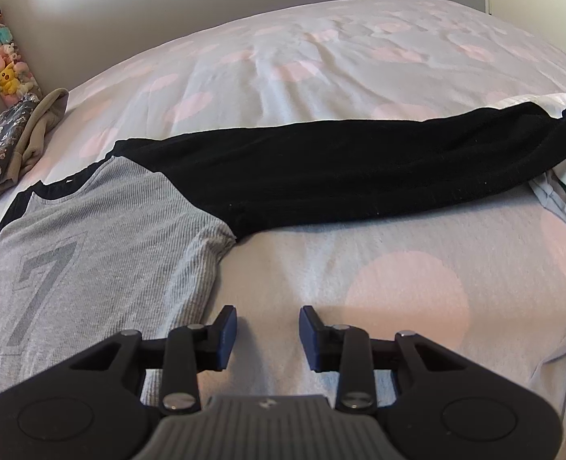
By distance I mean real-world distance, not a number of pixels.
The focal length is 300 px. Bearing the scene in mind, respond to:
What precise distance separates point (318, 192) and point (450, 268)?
0.329 ft

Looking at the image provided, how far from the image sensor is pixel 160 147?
0.947 ft

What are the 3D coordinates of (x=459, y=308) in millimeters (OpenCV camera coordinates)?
(97, 41, 141)

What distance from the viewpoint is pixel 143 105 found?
423mm

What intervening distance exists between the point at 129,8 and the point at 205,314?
1.875 m

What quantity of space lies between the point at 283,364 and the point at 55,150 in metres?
0.536

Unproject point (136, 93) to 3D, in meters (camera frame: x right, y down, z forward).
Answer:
(-0.270, -0.259, 0.481)

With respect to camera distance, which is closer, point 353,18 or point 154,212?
point 154,212

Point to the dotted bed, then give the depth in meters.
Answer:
(396, 272), 0.164 meters

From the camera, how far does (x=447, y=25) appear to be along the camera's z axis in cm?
46.7

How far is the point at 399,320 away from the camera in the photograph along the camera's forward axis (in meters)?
0.146

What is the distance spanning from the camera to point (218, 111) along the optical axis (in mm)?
335

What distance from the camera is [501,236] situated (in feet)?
0.530

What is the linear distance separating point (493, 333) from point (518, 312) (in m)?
0.023

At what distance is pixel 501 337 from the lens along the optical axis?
0.407 feet

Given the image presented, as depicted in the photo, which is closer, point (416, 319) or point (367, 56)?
point (416, 319)

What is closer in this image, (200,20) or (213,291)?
(213,291)

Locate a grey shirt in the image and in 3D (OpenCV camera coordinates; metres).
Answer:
(92, 252), at (-0.162, 0.018, 0.223)

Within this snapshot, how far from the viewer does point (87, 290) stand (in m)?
0.198
